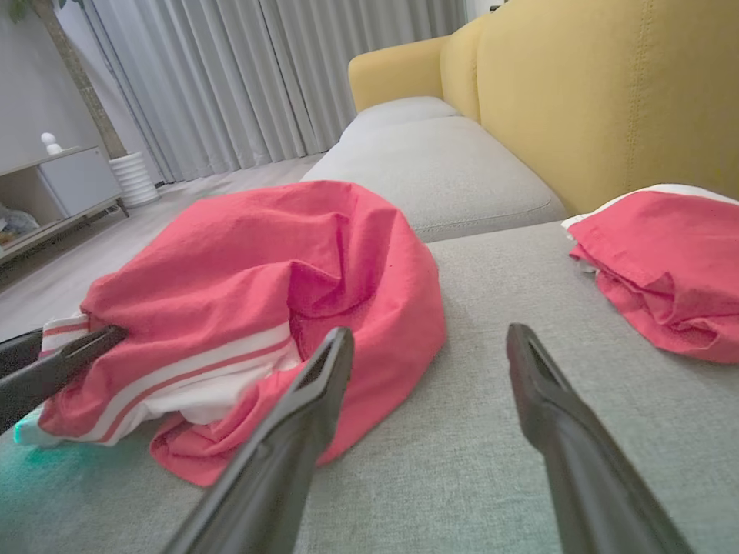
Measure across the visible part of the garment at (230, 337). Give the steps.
Real size ≈ 18.2 cm
Endpoints: (96, 360), (440, 302)
Size in pixels = sqrt((440 - 96)^2 + (360 - 302)^2) = 349 px
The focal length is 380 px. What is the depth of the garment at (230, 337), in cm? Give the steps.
Distance from the camera = focal length * real size / size in pixels = 380 * 18.2 / 349 = 19.8 cm
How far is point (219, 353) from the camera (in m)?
0.199
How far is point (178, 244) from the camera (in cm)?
22.5
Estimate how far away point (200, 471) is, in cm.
19.1
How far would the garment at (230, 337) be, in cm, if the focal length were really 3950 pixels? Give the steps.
Distance from the camera = focal length * real size / size in pixels = 3950 * 18.2 / 349 = 206.0 cm
